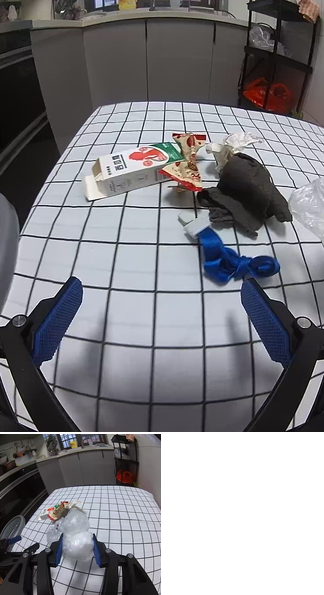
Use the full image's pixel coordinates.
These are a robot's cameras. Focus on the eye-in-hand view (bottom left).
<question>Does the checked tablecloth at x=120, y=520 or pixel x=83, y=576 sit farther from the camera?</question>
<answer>The checked tablecloth at x=120, y=520 is the farther one.</answer>
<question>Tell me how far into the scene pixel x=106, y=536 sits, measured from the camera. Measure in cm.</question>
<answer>21.5 cm, roughly.</answer>
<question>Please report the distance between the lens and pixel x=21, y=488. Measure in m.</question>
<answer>The camera is 0.528 m from pixel x=21, y=488.</answer>
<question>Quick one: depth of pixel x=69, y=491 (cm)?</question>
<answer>48.8 cm.</answer>
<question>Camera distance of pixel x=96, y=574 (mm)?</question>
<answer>I'd estimate 140 mm.</answer>
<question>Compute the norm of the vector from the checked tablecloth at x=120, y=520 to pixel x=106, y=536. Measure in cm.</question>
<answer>~8.6 cm</answer>
